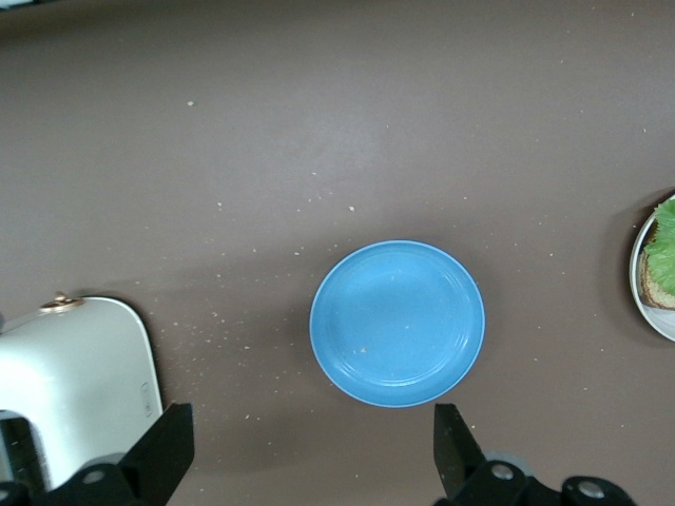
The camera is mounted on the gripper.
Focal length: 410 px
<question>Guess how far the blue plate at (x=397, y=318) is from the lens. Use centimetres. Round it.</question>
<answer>48</answer>
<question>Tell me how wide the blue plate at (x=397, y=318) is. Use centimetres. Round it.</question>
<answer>20</answer>
